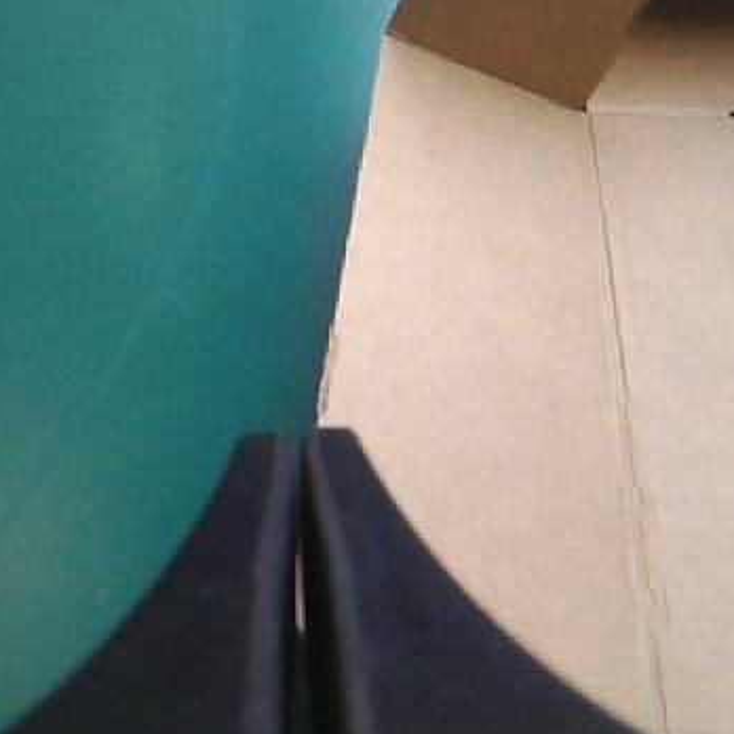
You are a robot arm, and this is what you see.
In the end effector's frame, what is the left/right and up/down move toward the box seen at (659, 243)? right 14.7 centimetres and down 7.7 centimetres
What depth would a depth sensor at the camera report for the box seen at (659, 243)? approximately 41.0 centimetres
